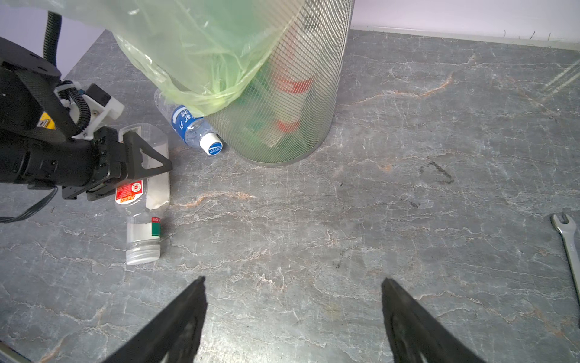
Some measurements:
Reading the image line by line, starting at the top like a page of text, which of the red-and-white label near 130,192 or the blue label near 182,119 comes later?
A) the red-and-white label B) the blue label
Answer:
A
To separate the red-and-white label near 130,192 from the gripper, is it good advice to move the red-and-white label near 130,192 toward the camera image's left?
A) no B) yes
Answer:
B
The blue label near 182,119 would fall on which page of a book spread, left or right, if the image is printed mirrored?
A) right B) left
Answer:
A
